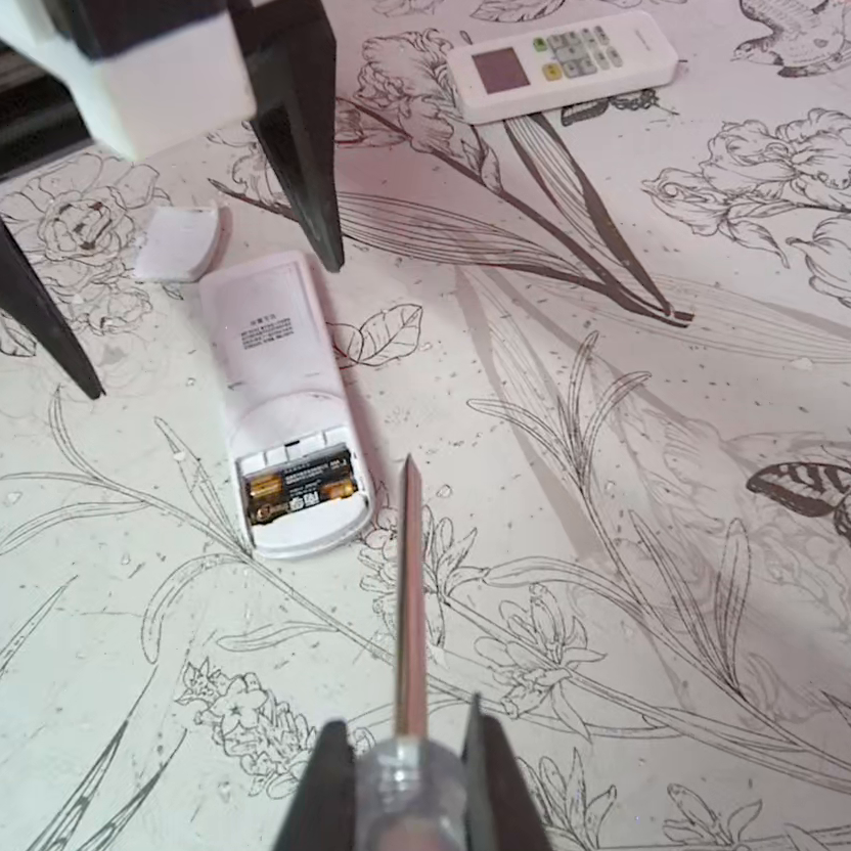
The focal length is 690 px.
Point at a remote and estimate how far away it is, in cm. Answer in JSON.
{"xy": [609, 56], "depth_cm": 41.0}
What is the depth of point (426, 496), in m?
0.297
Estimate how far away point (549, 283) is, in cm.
35.0
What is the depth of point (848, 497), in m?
0.283
